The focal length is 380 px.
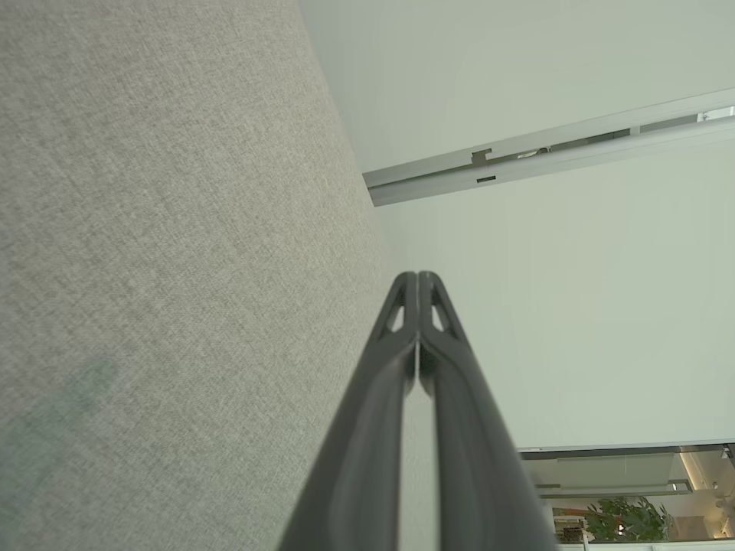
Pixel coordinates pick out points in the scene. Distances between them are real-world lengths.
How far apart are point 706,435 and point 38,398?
1.443 meters

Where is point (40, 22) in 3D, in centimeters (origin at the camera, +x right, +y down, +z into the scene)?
(-11.7, -9.0, 13.4)

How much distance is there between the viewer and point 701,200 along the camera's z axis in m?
0.606

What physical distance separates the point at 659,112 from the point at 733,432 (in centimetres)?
101.4

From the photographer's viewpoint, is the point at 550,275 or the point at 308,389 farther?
the point at 550,275

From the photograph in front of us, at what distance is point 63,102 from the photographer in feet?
0.453

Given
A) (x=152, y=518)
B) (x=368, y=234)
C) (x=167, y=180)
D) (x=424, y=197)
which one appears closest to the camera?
(x=152, y=518)

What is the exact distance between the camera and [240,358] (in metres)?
0.199

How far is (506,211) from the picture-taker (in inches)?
27.54

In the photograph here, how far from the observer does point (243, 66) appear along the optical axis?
235 millimetres

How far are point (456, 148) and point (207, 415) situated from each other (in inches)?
23.53

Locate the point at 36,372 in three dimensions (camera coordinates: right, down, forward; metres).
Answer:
(-0.104, 0.031, 0.124)

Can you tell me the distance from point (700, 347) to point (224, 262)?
3.529 ft

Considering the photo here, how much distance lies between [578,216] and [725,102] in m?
0.285

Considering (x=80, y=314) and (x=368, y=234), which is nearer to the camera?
(x=80, y=314)

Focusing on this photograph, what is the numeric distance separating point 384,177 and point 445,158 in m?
0.122

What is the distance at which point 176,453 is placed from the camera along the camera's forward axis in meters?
0.162

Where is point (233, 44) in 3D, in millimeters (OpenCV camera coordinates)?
(-81, -142, 229)

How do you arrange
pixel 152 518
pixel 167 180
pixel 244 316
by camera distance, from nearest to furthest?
pixel 152 518, pixel 167 180, pixel 244 316

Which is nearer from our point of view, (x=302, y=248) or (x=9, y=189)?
(x=9, y=189)

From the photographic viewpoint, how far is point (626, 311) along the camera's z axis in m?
0.781

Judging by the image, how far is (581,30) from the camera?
49.8 centimetres

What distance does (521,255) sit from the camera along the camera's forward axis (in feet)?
2.464
